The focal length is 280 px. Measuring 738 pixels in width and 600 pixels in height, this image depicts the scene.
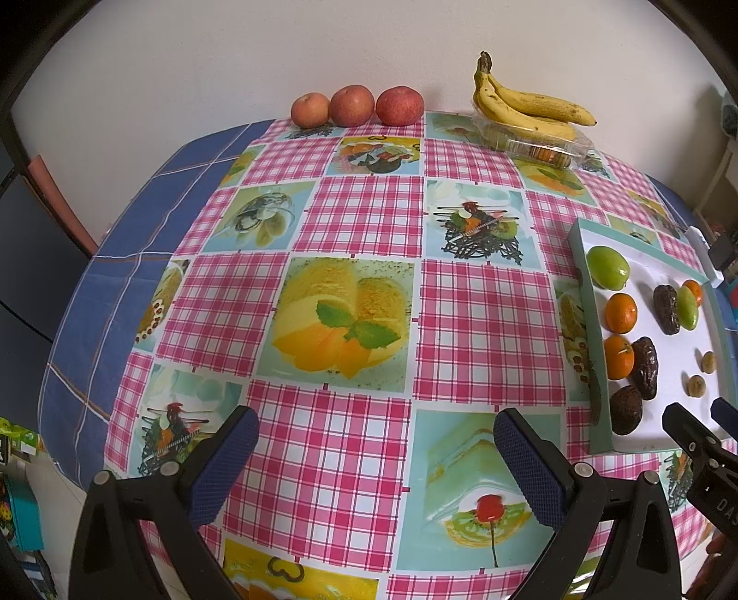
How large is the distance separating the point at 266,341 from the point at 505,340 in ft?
0.63

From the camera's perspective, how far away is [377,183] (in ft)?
0.98

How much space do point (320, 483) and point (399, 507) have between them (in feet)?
0.18

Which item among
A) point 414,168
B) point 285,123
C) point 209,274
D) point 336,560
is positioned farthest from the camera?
point 285,123

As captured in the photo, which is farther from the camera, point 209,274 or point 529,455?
point 209,274

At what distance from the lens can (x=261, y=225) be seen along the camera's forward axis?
0.933 feet

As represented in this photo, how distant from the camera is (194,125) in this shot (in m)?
0.45

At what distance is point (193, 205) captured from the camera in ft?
1.08

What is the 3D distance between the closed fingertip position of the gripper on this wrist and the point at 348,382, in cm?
7.1

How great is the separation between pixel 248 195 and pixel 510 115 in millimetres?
366

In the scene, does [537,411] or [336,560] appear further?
[537,411]

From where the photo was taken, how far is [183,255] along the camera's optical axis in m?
0.28

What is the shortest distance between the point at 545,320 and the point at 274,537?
269 mm

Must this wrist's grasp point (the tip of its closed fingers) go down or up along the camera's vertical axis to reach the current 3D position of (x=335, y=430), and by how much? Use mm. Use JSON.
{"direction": "down", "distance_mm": 38}

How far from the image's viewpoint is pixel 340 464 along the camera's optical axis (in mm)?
172

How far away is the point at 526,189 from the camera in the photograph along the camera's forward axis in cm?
27.9

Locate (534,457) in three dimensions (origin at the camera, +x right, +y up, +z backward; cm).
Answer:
(5.0, -4.1, -7.1)

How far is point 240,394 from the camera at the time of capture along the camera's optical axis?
0.653 ft

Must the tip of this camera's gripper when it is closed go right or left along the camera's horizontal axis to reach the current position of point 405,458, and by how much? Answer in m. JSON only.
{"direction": "right", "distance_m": 0.021}

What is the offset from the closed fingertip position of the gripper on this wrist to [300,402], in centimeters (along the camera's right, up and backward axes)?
(-5.2, -2.1, -6.4)

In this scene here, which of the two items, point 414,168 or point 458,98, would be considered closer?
point 414,168

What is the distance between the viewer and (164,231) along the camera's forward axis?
31.0 centimetres

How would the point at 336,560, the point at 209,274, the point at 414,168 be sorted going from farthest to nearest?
the point at 414,168, the point at 209,274, the point at 336,560

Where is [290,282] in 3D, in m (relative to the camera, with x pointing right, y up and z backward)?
(-0.074, 0.038, -0.244)

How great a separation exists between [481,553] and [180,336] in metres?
0.31

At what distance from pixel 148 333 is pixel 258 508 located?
0.21 m

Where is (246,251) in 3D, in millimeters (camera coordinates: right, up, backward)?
(-131, 75, -266)
